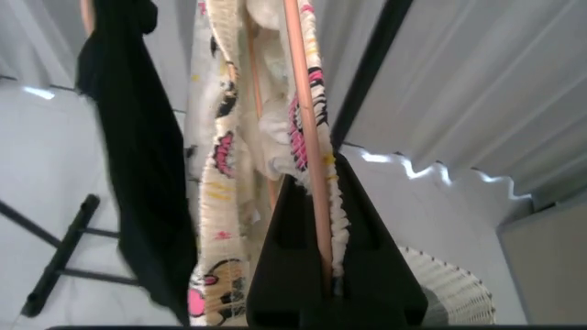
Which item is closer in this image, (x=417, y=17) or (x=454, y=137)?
(x=417, y=17)

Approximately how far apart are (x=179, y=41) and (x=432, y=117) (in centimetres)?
99.4

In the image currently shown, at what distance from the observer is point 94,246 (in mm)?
1013

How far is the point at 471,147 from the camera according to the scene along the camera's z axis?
4.165 feet

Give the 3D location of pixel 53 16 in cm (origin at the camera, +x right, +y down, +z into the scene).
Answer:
(-78.1, -48.7, 96.2)

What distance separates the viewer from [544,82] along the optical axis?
944 millimetres

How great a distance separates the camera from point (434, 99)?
1.093 m

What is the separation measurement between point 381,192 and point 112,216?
109.1cm

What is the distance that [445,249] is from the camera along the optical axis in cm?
123.2

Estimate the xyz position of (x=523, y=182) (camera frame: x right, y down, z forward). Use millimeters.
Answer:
(1134, 93, 1424)

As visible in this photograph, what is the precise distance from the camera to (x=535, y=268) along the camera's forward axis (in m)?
1.138

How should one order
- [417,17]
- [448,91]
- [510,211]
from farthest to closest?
[510,211]
[448,91]
[417,17]

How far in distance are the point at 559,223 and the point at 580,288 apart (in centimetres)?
22.8

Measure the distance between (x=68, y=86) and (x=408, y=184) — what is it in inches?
62.55

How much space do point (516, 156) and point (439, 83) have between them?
0.596 metres

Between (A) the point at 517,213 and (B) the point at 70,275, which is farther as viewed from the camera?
(A) the point at 517,213

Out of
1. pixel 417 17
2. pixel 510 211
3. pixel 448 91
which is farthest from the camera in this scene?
pixel 510 211

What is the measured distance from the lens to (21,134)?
1.173 metres

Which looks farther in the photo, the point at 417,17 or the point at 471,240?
the point at 471,240

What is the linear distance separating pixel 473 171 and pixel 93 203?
169.5 centimetres

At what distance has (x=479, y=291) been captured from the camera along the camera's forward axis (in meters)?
0.723

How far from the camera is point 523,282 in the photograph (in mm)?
1163

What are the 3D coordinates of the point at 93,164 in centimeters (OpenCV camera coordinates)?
(-78.7, 0.2, 116.7)
